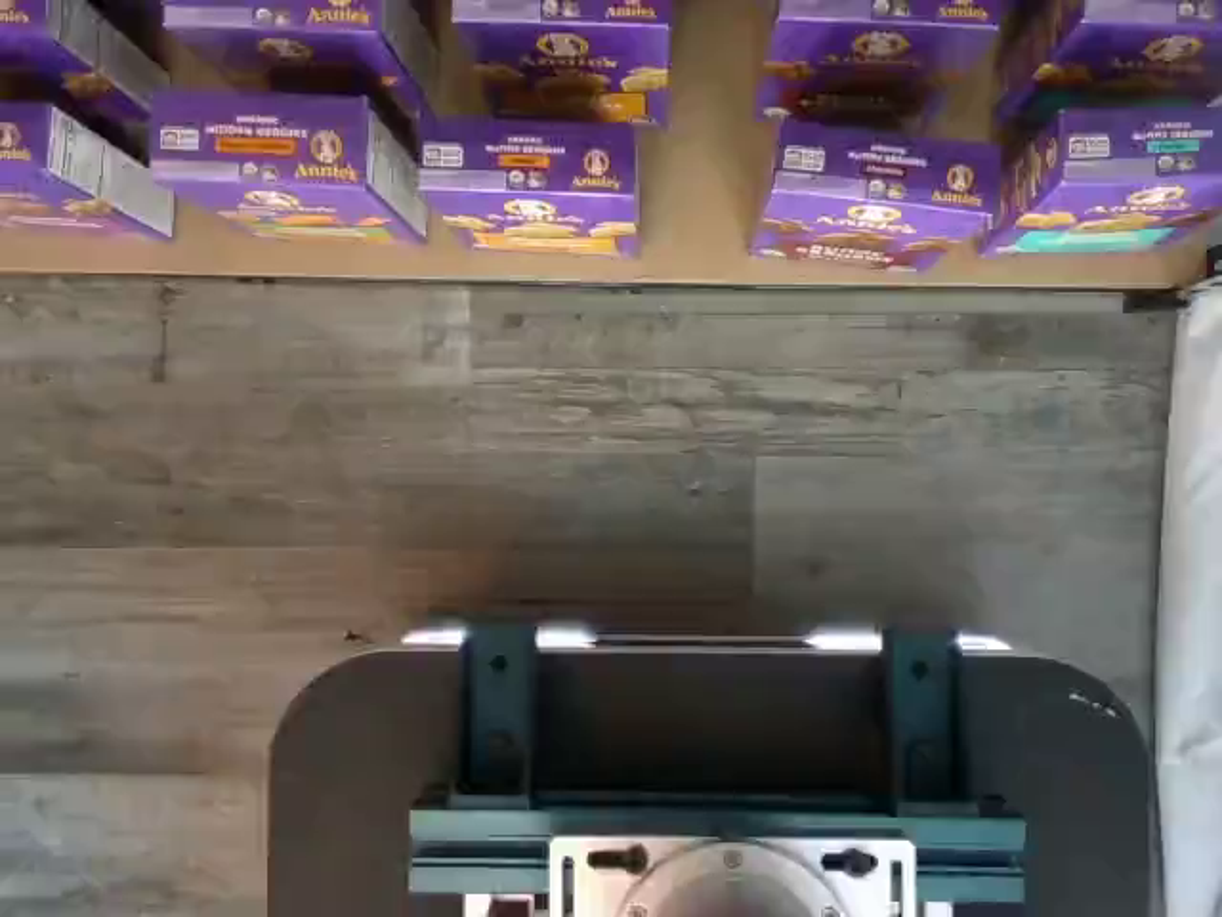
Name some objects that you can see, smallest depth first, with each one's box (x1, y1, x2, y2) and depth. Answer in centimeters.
purple snack box: [752, 120, 1001, 271]; 71.2 cm
purple snack box: [985, 107, 1222, 254]; 71.3 cm
purple snack box: [151, 92, 428, 243]; 71.7 cm
purple snack box: [420, 118, 638, 256]; 72.0 cm
purple snack box: [997, 0, 1222, 120]; 72.6 cm
purple snack box: [164, 0, 439, 124]; 74.0 cm
purple snack box: [0, 103, 174, 239]; 75.2 cm
purple snack box: [758, 0, 1006, 118]; 75.4 cm
purple snack box: [453, 0, 672, 124]; 77.3 cm
wooden shelf: [0, 0, 1203, 288]; 90.3 cm

